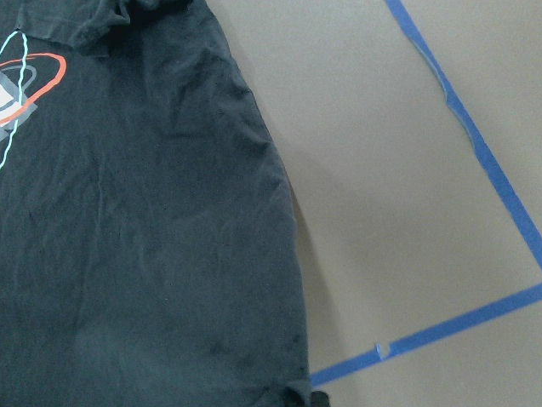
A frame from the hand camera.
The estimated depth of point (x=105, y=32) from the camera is 378 millimeters.
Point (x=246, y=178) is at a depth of 319 millimeters.
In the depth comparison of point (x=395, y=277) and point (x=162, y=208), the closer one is point (x=395, y=277).
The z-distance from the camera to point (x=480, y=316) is 268 millimeters.
